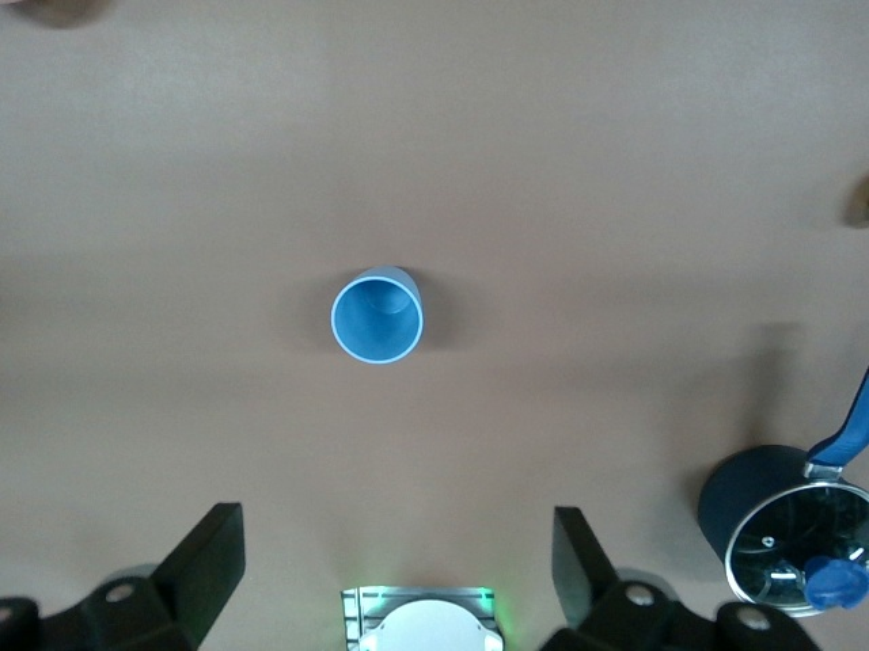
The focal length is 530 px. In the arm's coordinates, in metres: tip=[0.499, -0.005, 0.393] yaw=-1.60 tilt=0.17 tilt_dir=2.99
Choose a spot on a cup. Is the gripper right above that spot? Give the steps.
Cup: at (378, 319)
Spot straight below the gripper: (431, 275)
Gap right in the picture ≈ -0.055 m
Gap up in the picture ≈ -0.043 m
Picture right, in the arm's axes = (cos(yaw), sin(yaw)) = (cos(-1.60), sin(-1.60)) = (-0.029, -1.000)
Picture up, in the arm's axes = (-sin(yaw), cos(yaw)) = (1.000, -0.029)
Move = gap right × picture right + gap up × picture up = -0.055 × (-0.029, -1.000) + (-0.043) × (1.000, -0.029) = (-0.041, 0.056) m
Goal = tip + move = (0.499, -0.005) + (-0.041, 0.056) = (0.458, 0.051) m
Length of the move = √((-0.041)² + 0.056²) = 0.069 m
Lined up (within 0.02 m)? 0.069 ≥ 0.02, so no
